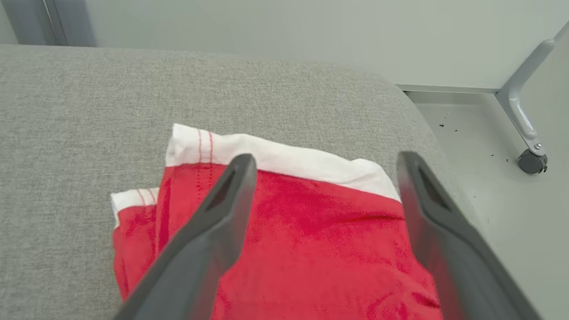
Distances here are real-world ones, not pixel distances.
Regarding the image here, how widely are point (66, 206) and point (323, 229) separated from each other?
141mm

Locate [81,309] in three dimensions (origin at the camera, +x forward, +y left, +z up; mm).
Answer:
(175, 94, -70)

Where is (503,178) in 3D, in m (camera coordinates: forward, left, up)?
(0.804, -0.519, -0.045)

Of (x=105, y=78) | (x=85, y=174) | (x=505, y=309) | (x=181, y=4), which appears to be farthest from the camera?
(x=181, y=4)

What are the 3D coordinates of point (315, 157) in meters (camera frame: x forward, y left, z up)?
(0.186, -0.016, 0.001)

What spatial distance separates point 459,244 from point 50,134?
242mm

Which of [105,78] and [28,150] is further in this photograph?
[105,78]

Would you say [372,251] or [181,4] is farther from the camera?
[181,4]

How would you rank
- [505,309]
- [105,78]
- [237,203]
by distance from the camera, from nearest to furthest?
[505,309] < [237,203] < [105,78]

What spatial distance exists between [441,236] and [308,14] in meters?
0.597

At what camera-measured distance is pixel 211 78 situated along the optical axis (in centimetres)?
29.7

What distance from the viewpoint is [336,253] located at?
0.631ft

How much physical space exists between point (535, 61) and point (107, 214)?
0.930 m

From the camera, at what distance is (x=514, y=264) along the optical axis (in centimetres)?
67.0

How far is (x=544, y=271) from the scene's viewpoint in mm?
677

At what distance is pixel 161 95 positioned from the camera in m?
0.270

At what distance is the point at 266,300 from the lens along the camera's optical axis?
152 millimetres

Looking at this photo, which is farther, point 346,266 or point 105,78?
point 105,78

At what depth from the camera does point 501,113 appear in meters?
0.943

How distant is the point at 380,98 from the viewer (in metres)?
0.341

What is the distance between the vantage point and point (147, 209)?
0.567ft

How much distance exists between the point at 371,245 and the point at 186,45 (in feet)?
1.777

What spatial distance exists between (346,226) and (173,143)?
0.104 m
